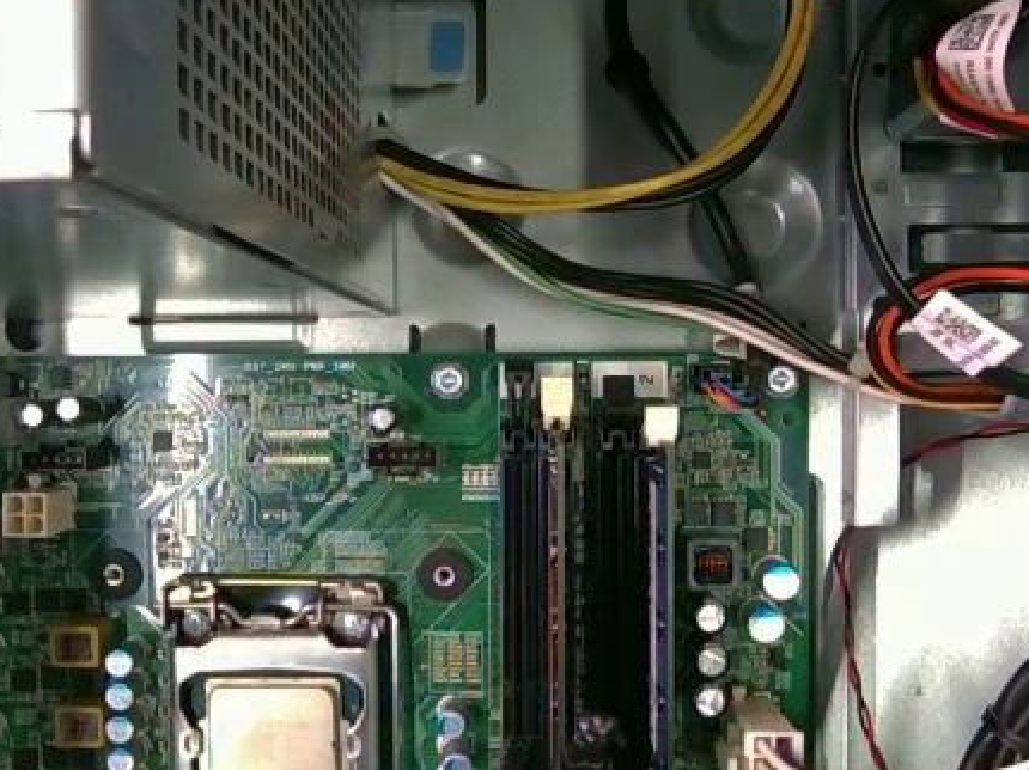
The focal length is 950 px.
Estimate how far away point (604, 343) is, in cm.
21.5
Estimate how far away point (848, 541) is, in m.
0.22
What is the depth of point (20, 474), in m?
0.21
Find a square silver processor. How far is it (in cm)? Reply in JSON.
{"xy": [274, 752], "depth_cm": 20.8}
